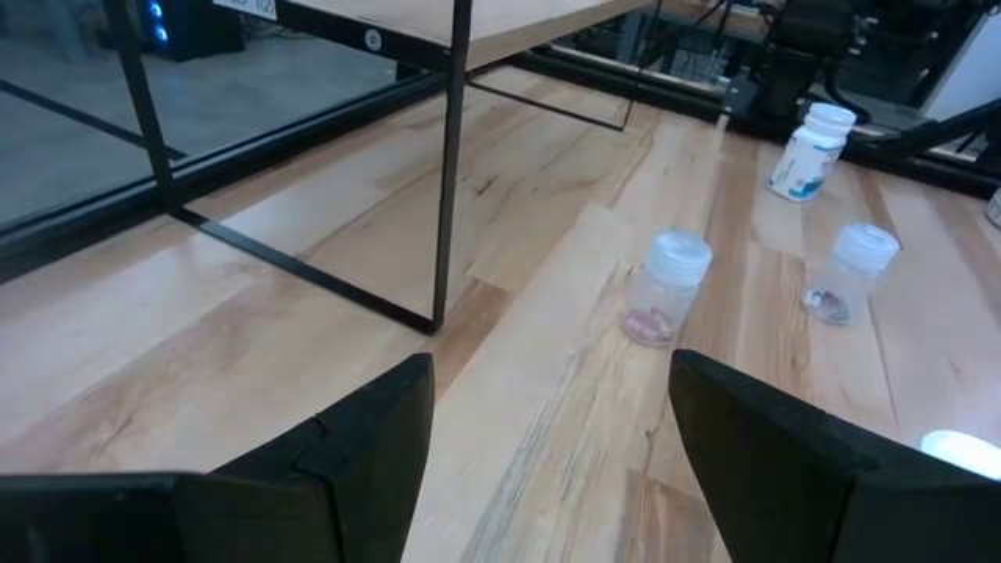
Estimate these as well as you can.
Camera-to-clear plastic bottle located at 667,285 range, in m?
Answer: Approx. 0.272m
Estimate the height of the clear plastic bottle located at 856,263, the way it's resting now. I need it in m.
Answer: Approx. 0.060m
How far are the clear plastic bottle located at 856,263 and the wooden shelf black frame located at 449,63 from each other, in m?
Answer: Approx. 0.283m
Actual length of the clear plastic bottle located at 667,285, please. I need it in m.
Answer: Approx. 0.068m
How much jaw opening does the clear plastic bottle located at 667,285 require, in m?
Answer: Approx. 0.035m
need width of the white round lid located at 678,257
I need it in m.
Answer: Approx. 0.032m
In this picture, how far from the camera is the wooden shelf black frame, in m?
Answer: Approx. 0.195m
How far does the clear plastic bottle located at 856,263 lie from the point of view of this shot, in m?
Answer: Approx. 0.319m
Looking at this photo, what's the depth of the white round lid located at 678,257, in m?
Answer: Approx. 0.267m
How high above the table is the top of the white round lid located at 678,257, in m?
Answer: Approx. 0.061m
